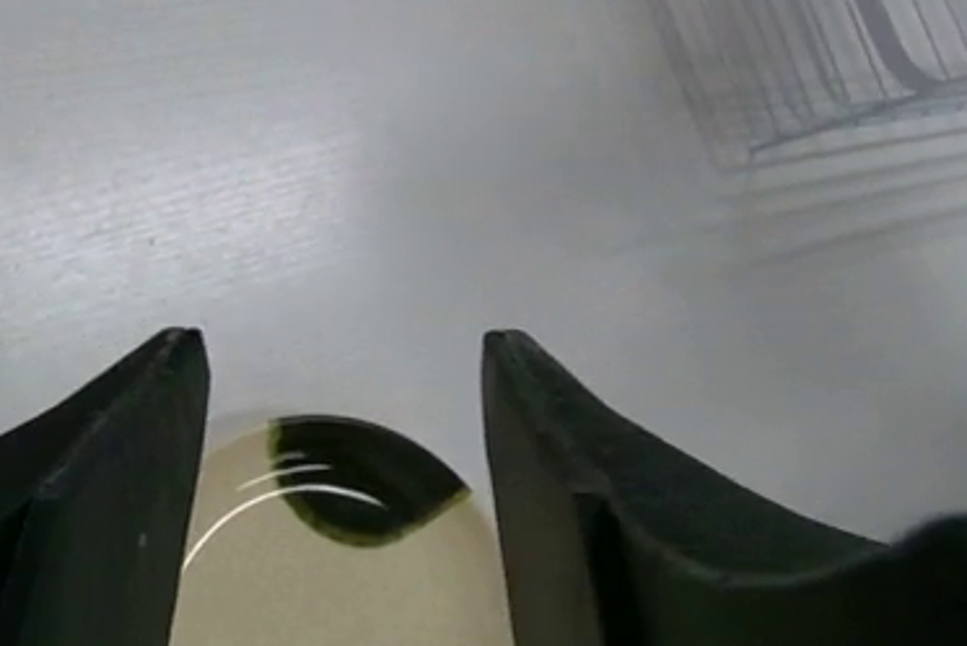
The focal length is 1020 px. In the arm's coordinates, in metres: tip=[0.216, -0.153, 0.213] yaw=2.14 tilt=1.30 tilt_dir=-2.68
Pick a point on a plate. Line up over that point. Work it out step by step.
Plate: at (320, 634)
Going straight down, the gripper lands at: (110, 514)
Error right in the image ≈ 0.072 m
Error up in the image ≈ -0.036 m
Image right, in the arm's axes = (cos(yaw), sin(yaw)) = (cos(2.14), sin(2.14)) = (-0.539, 0.842)
Image up, in the arm's axes = (-sin(yaw), cos(yaw)) = (-0.842, -0.539)
Move = error right · image right + error up · image up = 0.072 · (-0.539, 0.842) + (-0.036) · (-0.842, -0.539) = (-0.008, 0.080) m
Goal = tip + move = (0.216, -0.153) + (-0.008, 0.080) = (0.208, -0.073) m
Length of the move = √((-0.008)² + 0.080²) = 0.080 m
Lined up before the move (within 0.02 m)? 0.080 ≥ 0.02, so no
